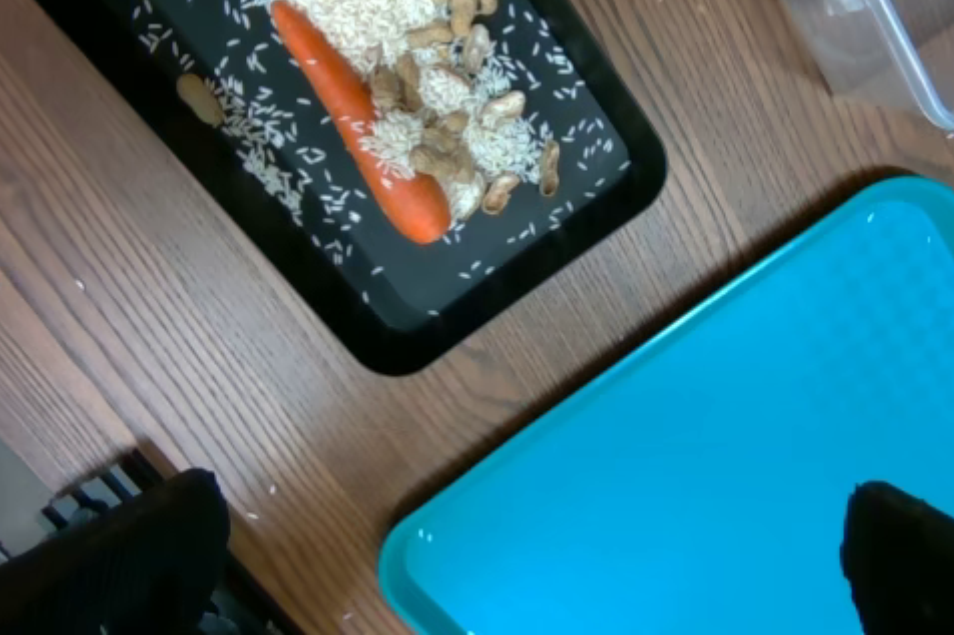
**Going 10 cm along the direction the fingers point: short of the carrot at column 411, row 201 still? Yes or no?**
Yes.

**With 40 cm more along my pointing direction, would I still be short of the teal tray at column 858, row 371? Yes or no?**
No.

**you're the gripper. is the black tray at column 403, row 295 less than 40 cm from your fingertips? Yes or no?**
Yes.

**The gripper needs to line up with the teal tray at column 858, row 371; what side-to-side move does that take in cm? Count right as positive.**
+19.8

**Give the lateral move that would center the gripper on the carrot at column 411, row 201. [cm] Positive means right.**
-6.2

